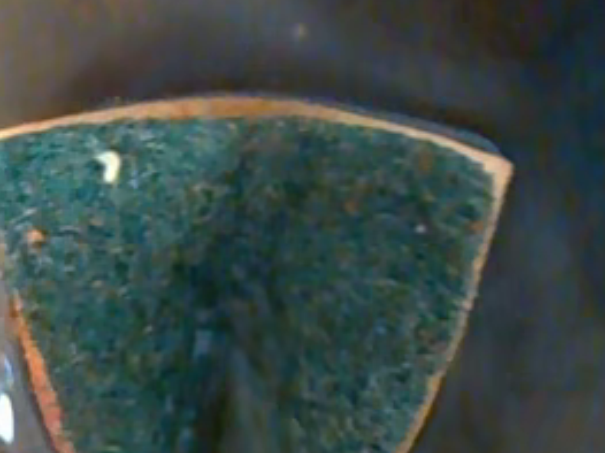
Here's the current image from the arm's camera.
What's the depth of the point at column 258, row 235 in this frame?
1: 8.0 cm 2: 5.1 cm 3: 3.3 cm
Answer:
1
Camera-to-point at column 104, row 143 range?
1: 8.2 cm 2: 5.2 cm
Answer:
1
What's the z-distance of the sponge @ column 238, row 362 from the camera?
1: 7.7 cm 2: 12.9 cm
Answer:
1
